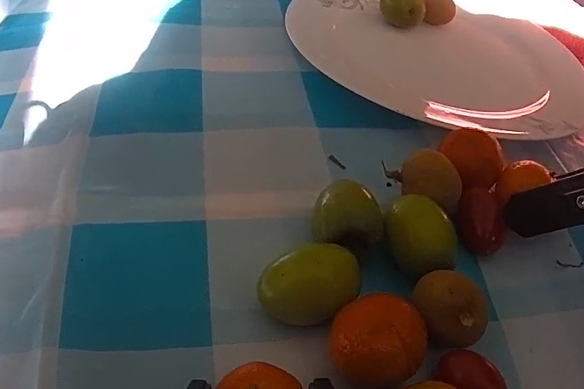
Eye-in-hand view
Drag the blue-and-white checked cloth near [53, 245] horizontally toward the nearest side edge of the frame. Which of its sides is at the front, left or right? left
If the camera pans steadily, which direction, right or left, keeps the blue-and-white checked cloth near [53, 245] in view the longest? left
